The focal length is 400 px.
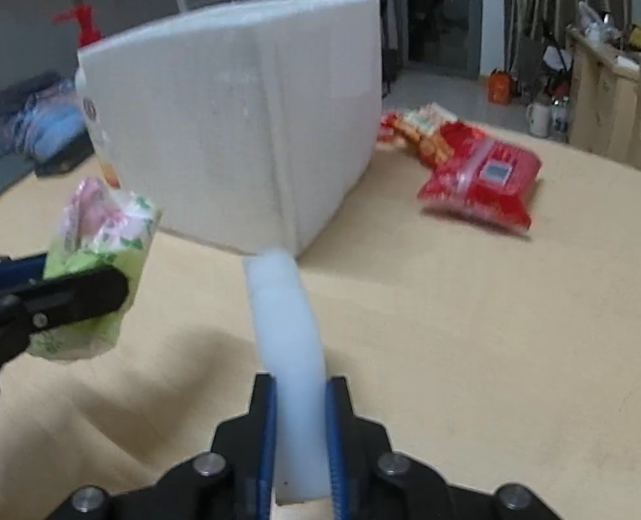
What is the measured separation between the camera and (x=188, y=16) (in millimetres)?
308

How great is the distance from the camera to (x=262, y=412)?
9.4 cm

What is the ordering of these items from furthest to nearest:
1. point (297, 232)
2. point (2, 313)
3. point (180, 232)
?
point (180, 232) > point (297, 232) > point (2, 313)

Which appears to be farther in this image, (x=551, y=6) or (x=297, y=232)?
(x=551, y=6)

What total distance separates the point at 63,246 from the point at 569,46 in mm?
3301

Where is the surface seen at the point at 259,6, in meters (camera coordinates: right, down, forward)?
(-0.053, -0.236, 0.317)

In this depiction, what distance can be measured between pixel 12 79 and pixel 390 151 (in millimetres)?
2480

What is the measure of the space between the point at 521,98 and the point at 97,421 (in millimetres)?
3492

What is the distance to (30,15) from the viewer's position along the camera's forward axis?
1.618 meters

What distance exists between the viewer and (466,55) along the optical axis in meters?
3.189

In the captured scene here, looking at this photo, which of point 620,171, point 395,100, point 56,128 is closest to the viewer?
point 620,171

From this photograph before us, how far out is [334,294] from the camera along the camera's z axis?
0.248m

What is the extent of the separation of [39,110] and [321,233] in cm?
148.2

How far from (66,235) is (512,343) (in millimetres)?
232

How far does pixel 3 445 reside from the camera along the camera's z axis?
0.164 meters

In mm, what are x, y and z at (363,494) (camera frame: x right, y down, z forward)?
(9, 47, 71)

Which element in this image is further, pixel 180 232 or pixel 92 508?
pixel 180 232

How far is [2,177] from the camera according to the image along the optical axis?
1.210 m

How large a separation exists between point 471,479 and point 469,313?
4.06 inches

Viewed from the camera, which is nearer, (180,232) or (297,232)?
(297,232)

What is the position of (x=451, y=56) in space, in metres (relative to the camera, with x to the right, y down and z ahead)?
(1.233, -1.901, 3.268)

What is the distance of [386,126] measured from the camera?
40.0cm

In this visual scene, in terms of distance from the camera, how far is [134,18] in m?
2.319
